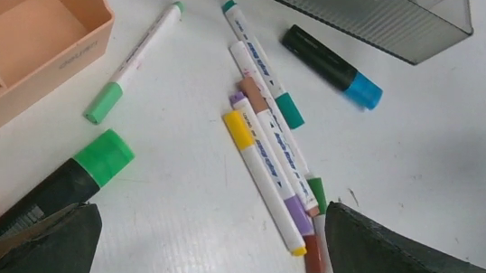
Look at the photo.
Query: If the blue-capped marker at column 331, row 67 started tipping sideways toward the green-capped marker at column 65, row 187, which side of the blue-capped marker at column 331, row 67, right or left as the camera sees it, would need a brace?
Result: left
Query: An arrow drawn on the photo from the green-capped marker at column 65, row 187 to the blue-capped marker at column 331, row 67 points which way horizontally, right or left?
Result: right
